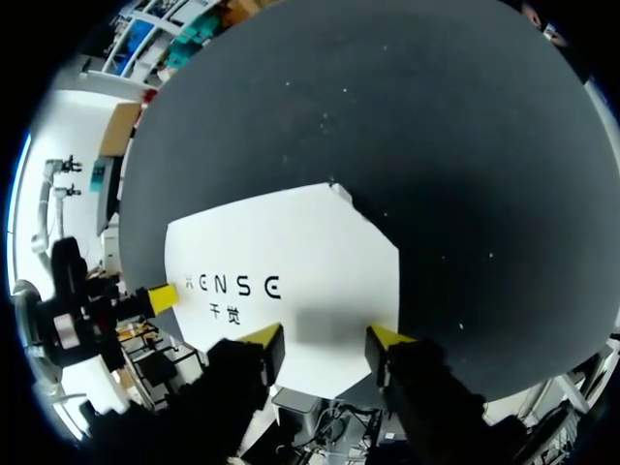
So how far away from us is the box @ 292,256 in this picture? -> 12.7 cm.
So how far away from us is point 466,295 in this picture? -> 12.2 cm.
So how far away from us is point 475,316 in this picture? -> 11.9 cm.
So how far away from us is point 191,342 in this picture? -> 18.6 cm.
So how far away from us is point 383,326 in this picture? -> 11.1 cm.
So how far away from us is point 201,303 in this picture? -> 16.6 cm.
